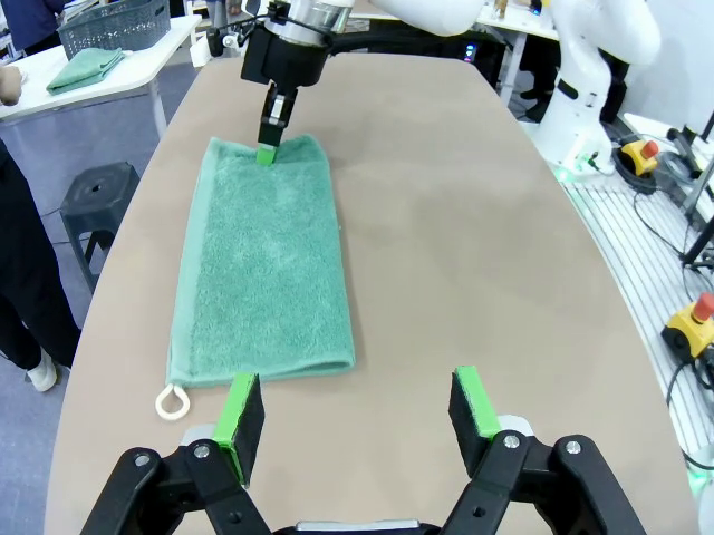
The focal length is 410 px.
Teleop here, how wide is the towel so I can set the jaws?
6.7 inches

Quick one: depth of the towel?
16.0 inches

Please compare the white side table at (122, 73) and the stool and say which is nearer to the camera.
the white side table

